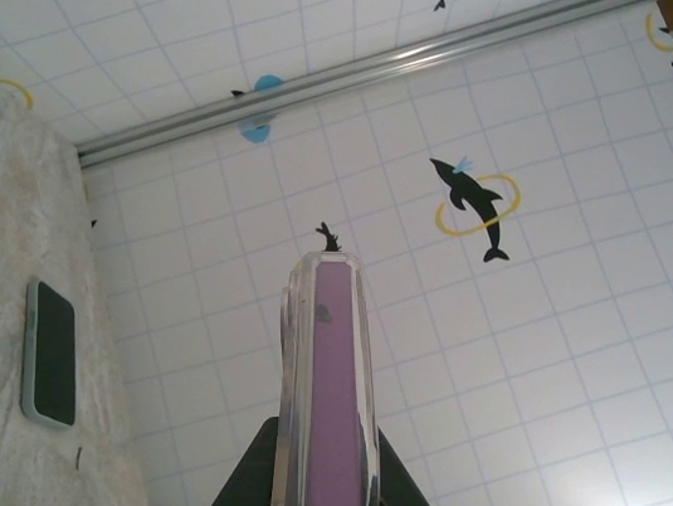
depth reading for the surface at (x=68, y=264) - 59.4 cm
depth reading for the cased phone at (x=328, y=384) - 7.7 cm
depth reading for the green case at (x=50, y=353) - 48.0 cm
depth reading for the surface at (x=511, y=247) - 75.3 cm
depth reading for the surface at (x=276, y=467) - 7.1 cm
